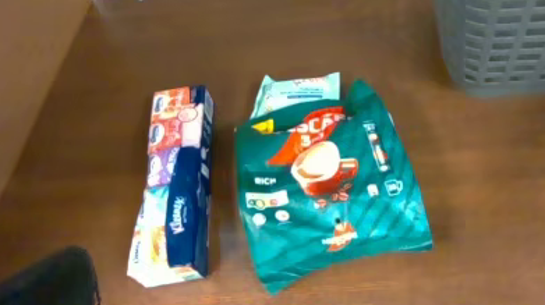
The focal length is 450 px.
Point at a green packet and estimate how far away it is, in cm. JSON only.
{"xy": [326, 185], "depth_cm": 50.2}
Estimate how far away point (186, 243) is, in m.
0.51
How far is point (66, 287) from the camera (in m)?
0.08
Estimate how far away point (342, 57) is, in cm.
71.2
